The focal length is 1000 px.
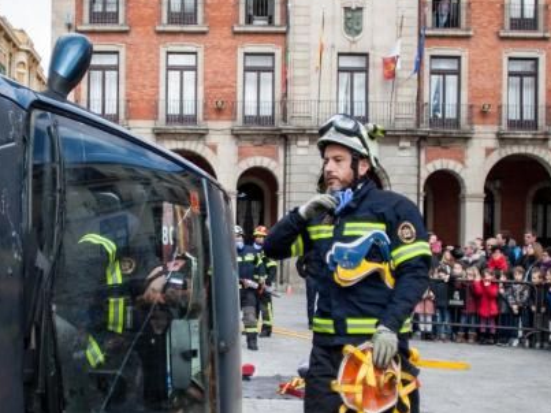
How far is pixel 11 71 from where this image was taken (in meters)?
65.0

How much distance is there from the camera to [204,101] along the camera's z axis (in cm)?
3900

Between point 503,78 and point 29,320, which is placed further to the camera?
point 503,78

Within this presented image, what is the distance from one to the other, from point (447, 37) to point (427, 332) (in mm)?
23888

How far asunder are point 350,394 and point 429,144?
3559cm

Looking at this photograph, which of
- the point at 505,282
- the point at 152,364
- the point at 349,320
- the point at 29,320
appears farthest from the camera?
the point at 505,282

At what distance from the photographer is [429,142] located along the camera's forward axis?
129 feet

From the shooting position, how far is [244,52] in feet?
129

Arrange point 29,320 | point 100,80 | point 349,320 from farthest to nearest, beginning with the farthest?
point 100,80 → point 349,320 → point 29,320

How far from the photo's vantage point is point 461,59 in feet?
132

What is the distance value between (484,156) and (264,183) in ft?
28.5

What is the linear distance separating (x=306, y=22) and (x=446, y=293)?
72.4ft

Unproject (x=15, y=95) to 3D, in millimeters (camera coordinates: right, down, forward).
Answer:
(-677, -291, 2593)

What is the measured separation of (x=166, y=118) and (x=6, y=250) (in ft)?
121

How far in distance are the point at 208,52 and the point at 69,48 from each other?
3637 cm

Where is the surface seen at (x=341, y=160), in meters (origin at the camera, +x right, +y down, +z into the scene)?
(0.28, -0.20, 4.44)

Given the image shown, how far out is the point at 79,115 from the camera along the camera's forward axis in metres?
2.99

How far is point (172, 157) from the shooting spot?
3935 mm

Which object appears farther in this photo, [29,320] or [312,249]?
[312,249]

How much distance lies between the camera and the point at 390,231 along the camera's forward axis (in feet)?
14.5

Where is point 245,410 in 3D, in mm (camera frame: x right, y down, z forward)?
(-261, 1782, 8629)

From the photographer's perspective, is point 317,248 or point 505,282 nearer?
point 317,248

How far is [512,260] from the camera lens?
907 inches
